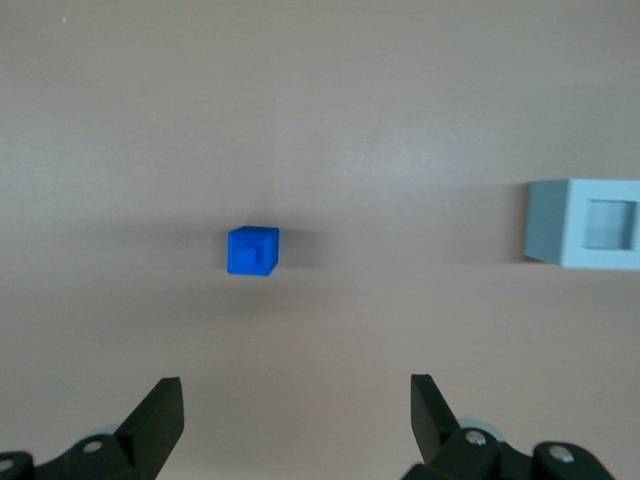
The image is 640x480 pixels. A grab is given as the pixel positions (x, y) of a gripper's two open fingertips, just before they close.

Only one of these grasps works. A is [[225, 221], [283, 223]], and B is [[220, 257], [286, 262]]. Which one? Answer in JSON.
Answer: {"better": "B", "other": "slips"}

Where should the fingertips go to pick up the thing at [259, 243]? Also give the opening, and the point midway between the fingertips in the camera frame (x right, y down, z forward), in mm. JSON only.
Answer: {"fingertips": [[224, 249], [283, 252]], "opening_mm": 65, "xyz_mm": [-79, 12, 430]}

